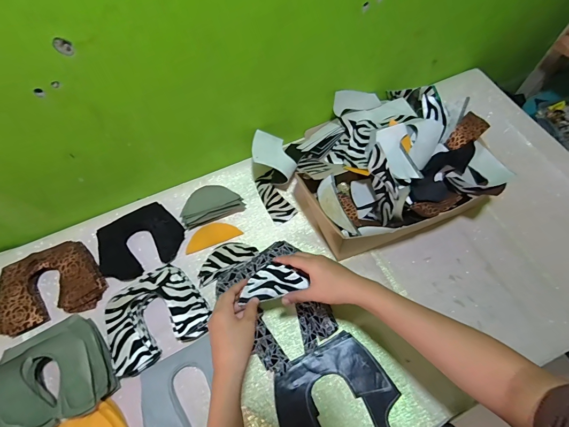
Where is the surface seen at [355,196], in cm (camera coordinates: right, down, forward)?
(14.2, -3.3, 62.9)

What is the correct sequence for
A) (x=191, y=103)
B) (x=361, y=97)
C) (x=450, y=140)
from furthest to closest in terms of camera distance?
(x=361, y=97)
(x=450, y=140)
(x=191, y=103)

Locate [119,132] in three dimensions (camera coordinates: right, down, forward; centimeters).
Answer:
(-27.3, -13.4, 52.4)

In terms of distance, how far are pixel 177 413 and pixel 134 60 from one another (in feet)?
1.74

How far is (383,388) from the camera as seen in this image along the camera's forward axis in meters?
0.50

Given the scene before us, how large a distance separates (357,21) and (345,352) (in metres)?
0.57

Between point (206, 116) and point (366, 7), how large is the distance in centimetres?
33.0

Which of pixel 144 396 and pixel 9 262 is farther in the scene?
pixel 9 262

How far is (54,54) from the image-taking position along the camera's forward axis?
399 millimetres

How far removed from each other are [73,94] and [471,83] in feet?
2.73

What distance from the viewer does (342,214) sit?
55.8 cm

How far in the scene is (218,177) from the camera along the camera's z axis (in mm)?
701

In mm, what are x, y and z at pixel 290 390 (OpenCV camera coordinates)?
(9, 281, 504)

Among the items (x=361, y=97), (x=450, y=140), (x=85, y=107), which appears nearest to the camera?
(x=85, y=107)

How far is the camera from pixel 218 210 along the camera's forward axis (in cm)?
64.0

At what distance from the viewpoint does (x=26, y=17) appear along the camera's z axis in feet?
1.19

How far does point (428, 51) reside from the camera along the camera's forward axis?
70.2 centimetres

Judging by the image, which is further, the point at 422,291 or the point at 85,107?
the point at 422,291

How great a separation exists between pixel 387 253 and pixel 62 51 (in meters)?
0.59

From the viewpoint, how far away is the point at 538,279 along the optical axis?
0.58 metres

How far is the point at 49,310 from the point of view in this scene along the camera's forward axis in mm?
574

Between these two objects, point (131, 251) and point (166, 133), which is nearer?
point (166, 133)

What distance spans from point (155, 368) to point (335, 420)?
30.1cm
